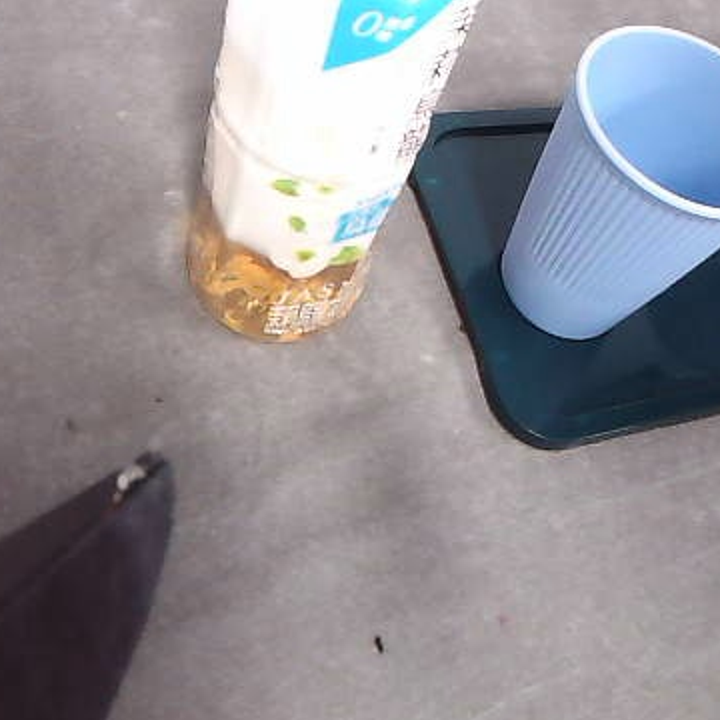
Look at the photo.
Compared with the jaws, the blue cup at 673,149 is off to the right.
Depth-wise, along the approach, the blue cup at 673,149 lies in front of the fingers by 23.7 centimetres.
